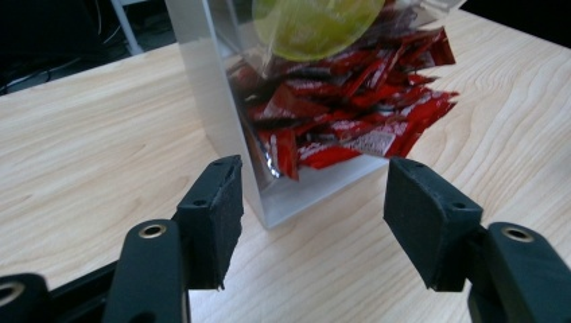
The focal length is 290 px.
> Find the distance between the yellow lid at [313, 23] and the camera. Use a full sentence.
Seen from the camera, the yellow lid at [313, 23] lies at a depth of 116 millimeters.
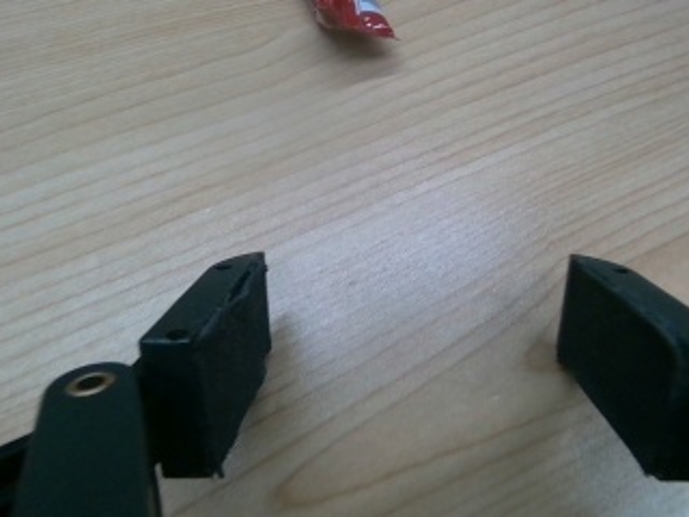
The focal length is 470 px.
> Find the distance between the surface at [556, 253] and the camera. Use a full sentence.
Seen from the camera, the surface at [556, 253] lies at a depth of 114 millimeters.
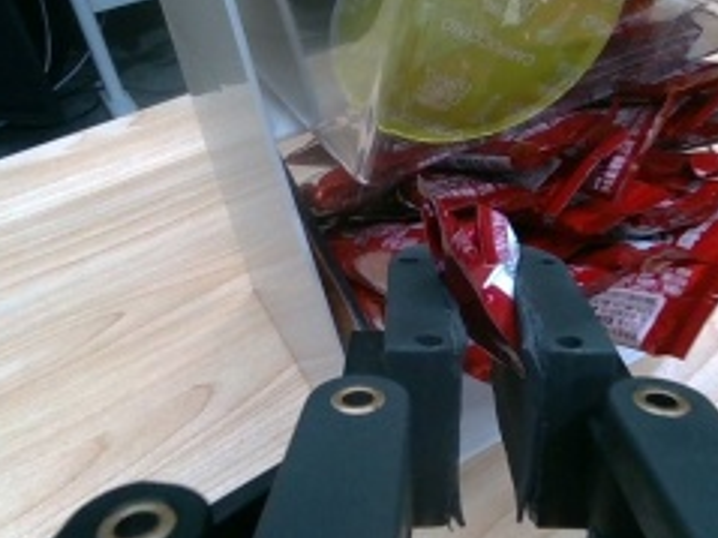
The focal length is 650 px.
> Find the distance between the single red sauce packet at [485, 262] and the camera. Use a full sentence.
Seen from the camera, the single red sauce packet at [485, 262] lies at a depth of 102 millimeters.
